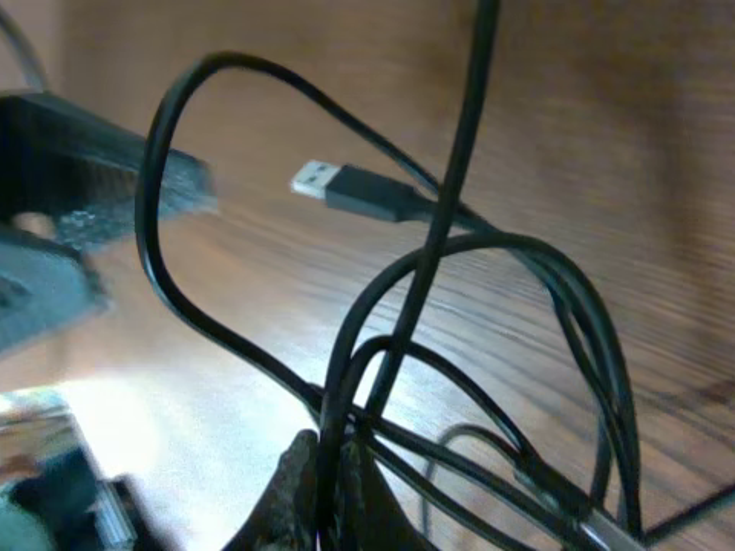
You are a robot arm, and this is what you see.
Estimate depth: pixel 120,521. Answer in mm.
492 mm.
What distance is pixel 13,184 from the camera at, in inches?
7.2 in.
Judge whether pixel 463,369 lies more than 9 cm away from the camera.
Yes.
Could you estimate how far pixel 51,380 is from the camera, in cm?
79.1 cm.
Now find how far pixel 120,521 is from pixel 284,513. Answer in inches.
21.3 in.
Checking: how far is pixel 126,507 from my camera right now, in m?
0.507 m.
